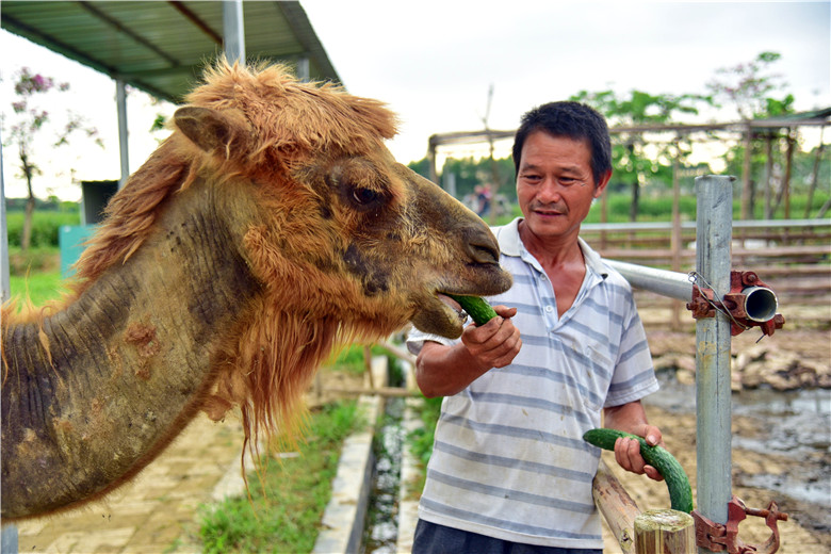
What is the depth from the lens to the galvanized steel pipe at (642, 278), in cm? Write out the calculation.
Opposite edges: (605, 262), (690, 279)
True span across the line of sight ≈ 29.5 cm
Span in the image = √((690 - 605)² + (279 - 262)²) = 87 px
Focal length ≈ 610 px
Depth = focal length × true span / span in the image = 610 × 29.5 / 87 = 206.8 cm
